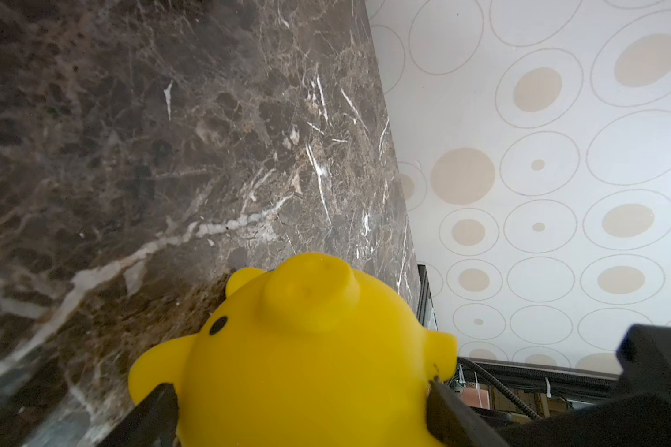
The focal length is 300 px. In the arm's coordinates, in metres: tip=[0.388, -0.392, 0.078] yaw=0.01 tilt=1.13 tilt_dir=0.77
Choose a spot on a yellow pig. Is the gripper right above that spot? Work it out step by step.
Yellow pig: at (316, 370)
Spot straight below the gripper: (300, 398)
Gap right in the picture ≈ -0.011 m, after correcting for the viewing angle (in raw pixels, the point is right of the landing spot)
Gap up in the picture ≈ 0.012 m
Picture right, in the arm's axes = (cos(yaw), sin(yaw)) = (cos(0.01), sin(0.01)) = (1.000, 0.010)
Picture up, in the arm's axes = (-sin(yaw), cos(yaw)) = (-0.010, 1.000)
Move = gap right · picture right + gap up · picture up = -0.011 · (1.000, 0.010) + 0.012 · (-0.010, 1.000) = (-0.011, 0.012) m
Target = tip + move = (0.388, -0.392) + (-0.011, 0.012) = (0.377, -0.380) m
Length of the move = √((-0.011)² + 0.012²) = 0.016 m
Lined up (within 0.02 m)? 0.016 < 0.02, so yes
